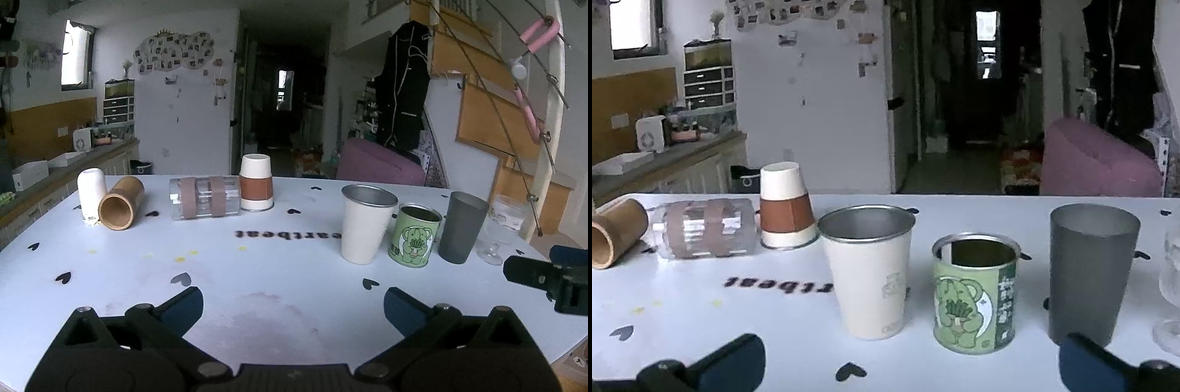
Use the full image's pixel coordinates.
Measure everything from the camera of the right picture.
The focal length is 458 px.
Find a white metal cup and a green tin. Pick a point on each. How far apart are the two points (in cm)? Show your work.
White metal cup: at (869, 271), depth ≈ 35.3 cm
Green tin: at (975, 293), depth ≈ 34.1 cm
Offset in the image plane ≈ 8.2 cm
Depth offset = 35.3 - 34.1 = 1.2 cm
Straight-line distance = √(offset in the image plane² + depth offset²) = √(8.2² + 1.2²) = 8.3 cm
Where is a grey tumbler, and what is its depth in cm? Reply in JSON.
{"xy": [1090, 275], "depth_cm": 32.4}
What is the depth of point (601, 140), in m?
2.238
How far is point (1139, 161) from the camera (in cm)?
90.5
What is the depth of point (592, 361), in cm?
33.5
